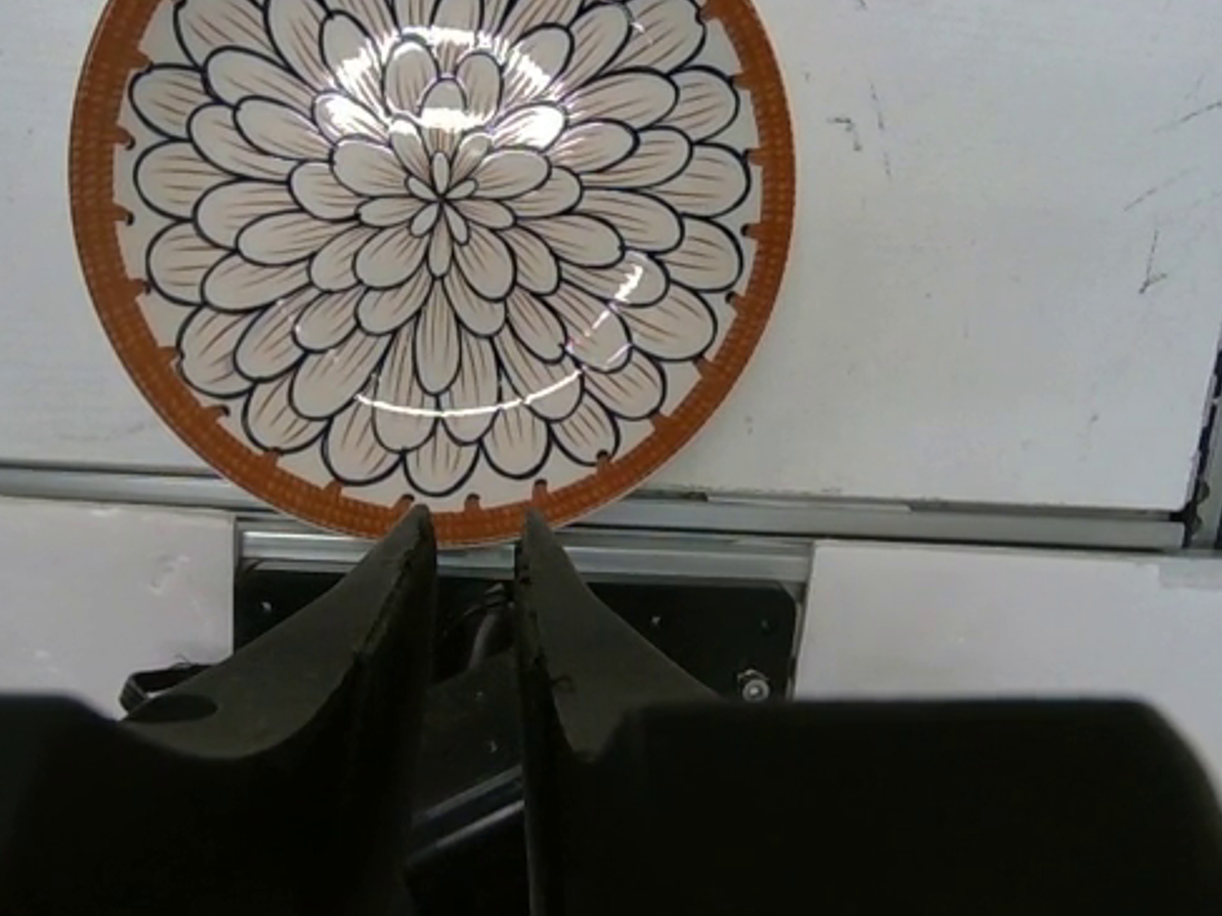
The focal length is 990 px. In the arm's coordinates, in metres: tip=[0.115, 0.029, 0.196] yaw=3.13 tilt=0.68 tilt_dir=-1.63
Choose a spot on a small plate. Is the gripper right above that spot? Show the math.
Small plate: pixel (432, 179)
Where the gripper would land: (476, 365)
Offset right in the picture: about -0.013 m
Offset up in the picture: about 0.058 m
Picture right, in the arm's axes = (cos(yaw), sin(yaw)) = (cos(3.13), sin(3.13)) = (-1.000, 0.012)
Picture up, in the arm's axes = (-sin(yaw), cos(yaw)) = (-0.012, -1.000)
Move = offset right * picture right + offset up * picture up = -0.013 * (-1.000, 0.012) + 0.058 * (-0.012, -1.000) = (0.012, -0.058) m
New position = tip + move = (0.115, 0.029) + (0.012, -0.058) = (0.127, -0.029) m
Length of the move = sqrt(0.012^2 + (-0.058)^2) = 0.059 m
Lined up (within 0.02 m)? 0.059 >= 0.02, so no
